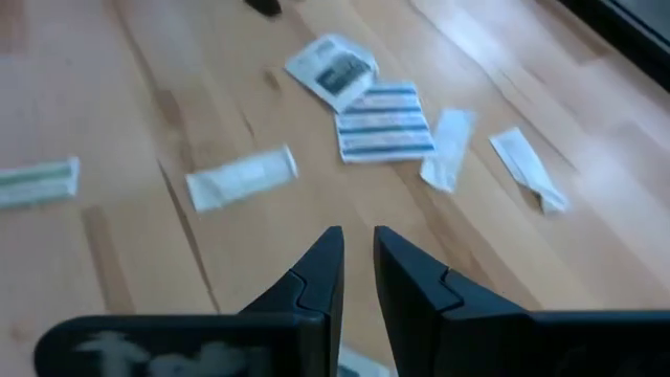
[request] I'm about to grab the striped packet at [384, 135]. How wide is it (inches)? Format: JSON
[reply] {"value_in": 2.3}
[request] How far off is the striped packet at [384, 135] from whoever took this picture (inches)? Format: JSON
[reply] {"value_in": 8.5}
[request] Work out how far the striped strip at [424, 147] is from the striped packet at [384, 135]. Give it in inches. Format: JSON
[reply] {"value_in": 1.0}
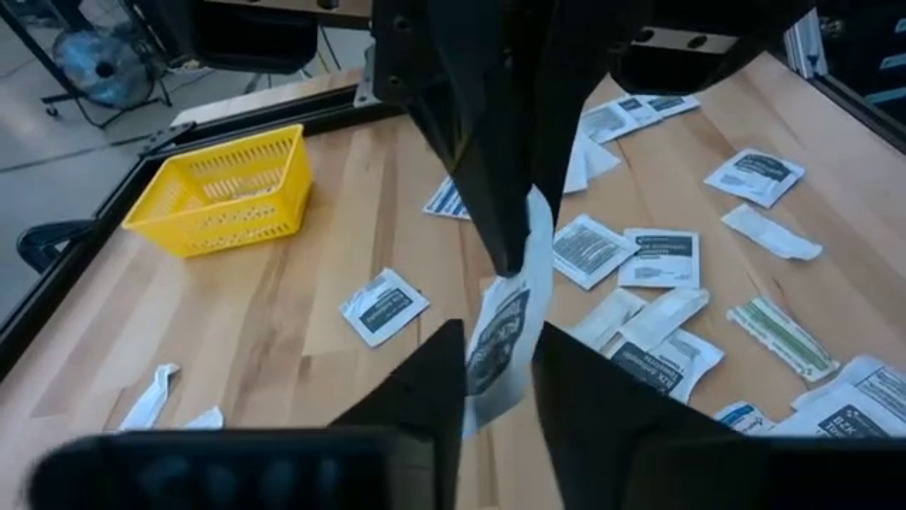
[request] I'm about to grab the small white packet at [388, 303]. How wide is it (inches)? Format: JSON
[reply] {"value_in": 2.0}
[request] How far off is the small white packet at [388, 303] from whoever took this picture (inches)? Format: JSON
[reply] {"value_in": 13.3}
